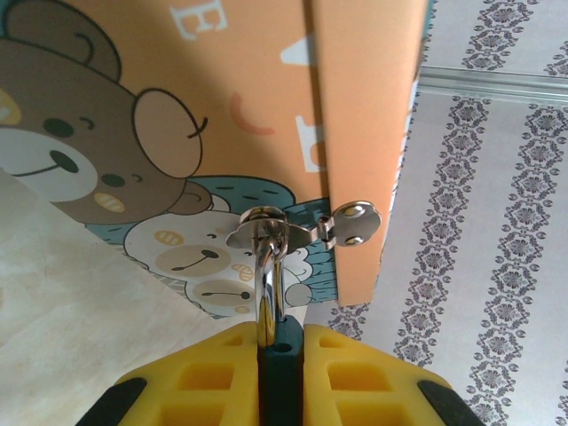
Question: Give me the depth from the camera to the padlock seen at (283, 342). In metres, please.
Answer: Depth: 0.075 m.

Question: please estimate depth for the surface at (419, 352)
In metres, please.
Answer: I'd estimate 0.649 m.

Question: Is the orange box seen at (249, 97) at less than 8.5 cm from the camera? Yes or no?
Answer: yes

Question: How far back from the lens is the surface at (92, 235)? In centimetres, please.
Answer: Looks like 15.2 cm.

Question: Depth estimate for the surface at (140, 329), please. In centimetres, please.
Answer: The surface at (140, 329) sits about 19.9 cm away.

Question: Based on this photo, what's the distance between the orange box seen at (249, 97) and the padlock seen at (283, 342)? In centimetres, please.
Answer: Roughly 5.1 cm in a straight line.

